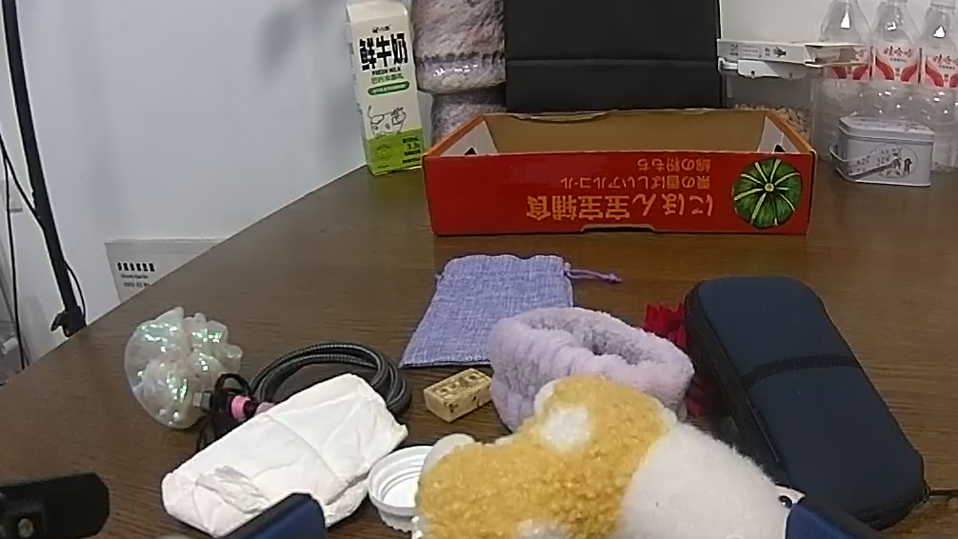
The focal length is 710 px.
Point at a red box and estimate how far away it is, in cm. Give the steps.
Location: (611, 169)
Endpoints: (425, 172), (813, 171)
Apparent size = sqrt((813 - 425)^2 + (172 - 171)^2) = 388 px
Real size ≈ 32.0 cm
Depth = focal length * real size / apparent size = 710 * 32.0 / 388 = 58.6 cm
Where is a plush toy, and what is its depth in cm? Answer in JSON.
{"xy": [601, 473], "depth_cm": 23.1}
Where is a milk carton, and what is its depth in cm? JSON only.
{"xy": [378, 18], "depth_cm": 77.1}
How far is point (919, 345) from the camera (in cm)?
38.7
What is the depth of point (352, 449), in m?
0.299
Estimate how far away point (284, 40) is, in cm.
98.2
